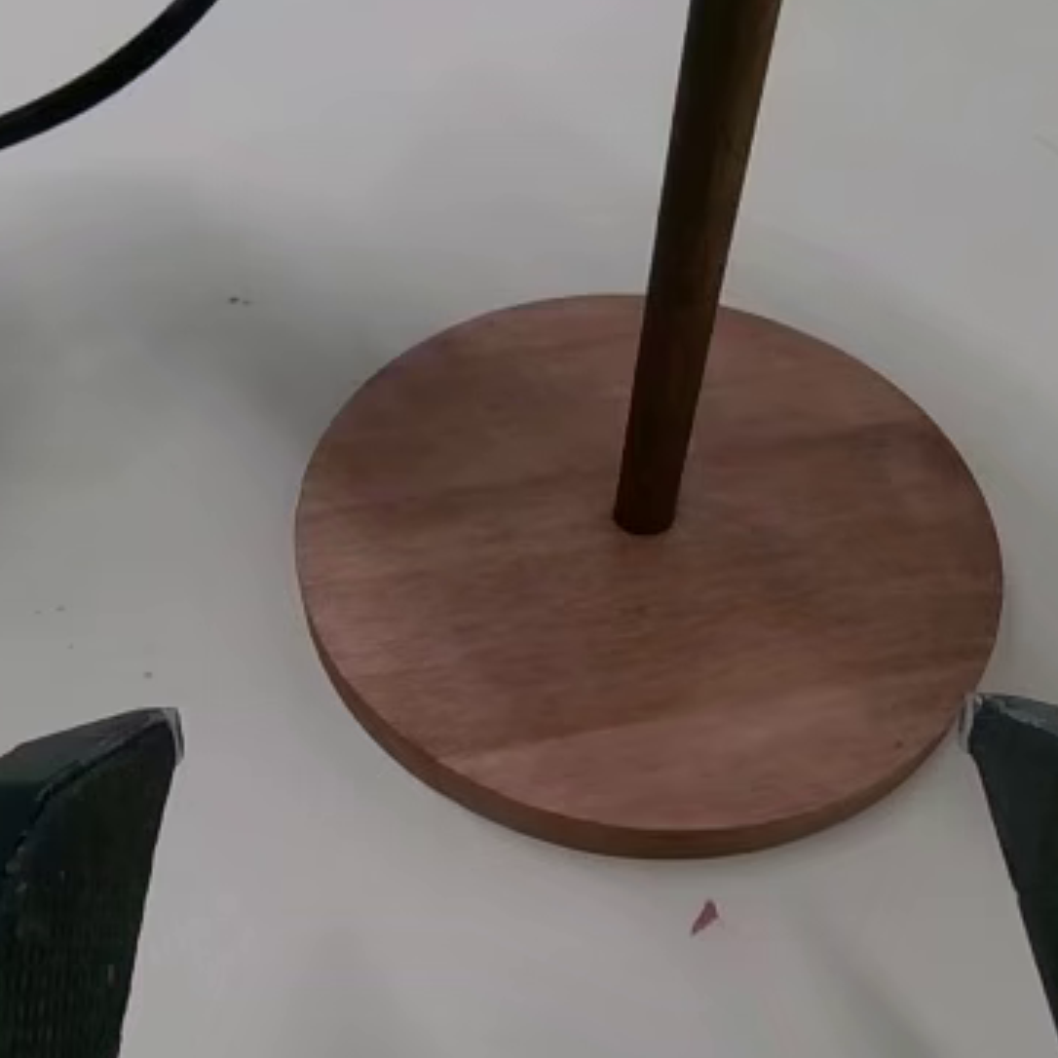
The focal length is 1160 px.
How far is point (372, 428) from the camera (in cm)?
24.9
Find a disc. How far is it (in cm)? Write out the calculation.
Pixel: (708, 688)
Opposite edges: (299, 577), (1001, 577)
Span in pixels = 1001 - 299 = 702 px
Real span: about 13.9 cm
Distance = focal length * real span / span in pixels = 1160 * 13.9 / 702 = 23.0 cm
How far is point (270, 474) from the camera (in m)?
0.25
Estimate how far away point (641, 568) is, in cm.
22.8
